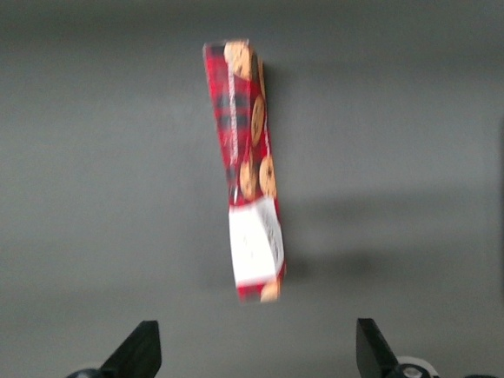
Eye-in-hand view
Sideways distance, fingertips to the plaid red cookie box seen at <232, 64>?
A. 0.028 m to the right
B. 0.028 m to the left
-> B.
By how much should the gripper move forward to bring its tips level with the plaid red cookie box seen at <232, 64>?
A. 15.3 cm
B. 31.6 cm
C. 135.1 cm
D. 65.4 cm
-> A.
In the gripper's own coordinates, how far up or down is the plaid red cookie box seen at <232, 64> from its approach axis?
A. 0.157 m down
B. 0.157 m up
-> B.
